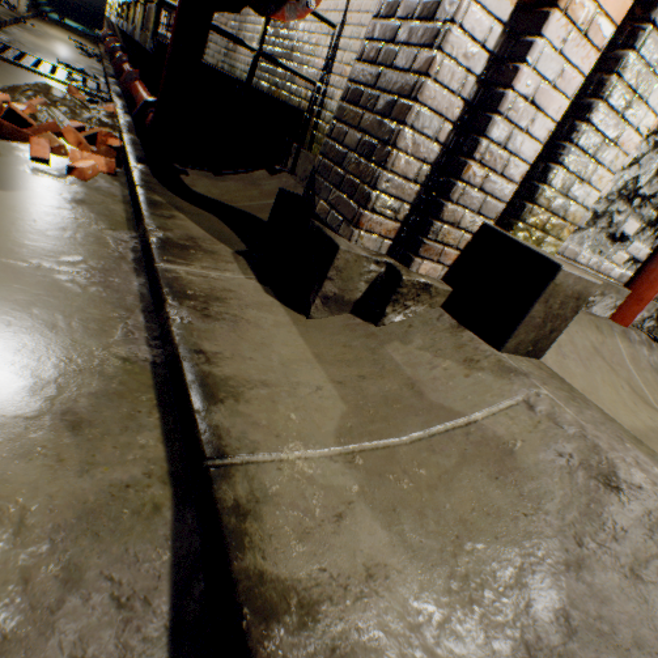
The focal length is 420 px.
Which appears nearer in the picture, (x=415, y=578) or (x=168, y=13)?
(x=415, y=578)

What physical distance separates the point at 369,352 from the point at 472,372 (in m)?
0.45

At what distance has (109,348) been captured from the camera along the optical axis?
1.56 meters

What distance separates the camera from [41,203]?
7.80ft

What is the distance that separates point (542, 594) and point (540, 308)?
1172mm

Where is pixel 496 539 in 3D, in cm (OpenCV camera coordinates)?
(49, 63, 121)

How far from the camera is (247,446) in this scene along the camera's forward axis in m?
1.24

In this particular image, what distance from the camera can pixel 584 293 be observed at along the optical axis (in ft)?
6.39

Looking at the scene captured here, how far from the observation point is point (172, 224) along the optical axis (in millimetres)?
2582

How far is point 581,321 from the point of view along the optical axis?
2.76m

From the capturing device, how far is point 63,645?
81 centimetres

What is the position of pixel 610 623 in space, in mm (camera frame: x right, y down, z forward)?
(723, 760, 1047)

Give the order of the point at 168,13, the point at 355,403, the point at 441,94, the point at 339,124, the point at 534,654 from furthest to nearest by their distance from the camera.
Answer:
the point at 168,13 → the point at 339,124 → the point at 441,94 → the point at 355,403 → the point at 534,654

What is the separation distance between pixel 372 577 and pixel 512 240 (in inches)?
62.3

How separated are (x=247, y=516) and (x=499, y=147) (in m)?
1.82

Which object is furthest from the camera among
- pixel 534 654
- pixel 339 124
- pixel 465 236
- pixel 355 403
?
pixel 339 124

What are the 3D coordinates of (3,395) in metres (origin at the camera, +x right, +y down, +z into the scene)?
(-0.95, 0.20, 1.18)

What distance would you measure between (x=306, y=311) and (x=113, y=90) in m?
6.22

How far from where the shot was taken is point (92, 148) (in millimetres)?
3543

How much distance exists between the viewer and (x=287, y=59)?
477 centimetres

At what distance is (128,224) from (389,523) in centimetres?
239

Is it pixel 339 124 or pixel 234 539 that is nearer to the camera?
pixel 234 539

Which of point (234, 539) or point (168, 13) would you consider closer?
point (234, 539)
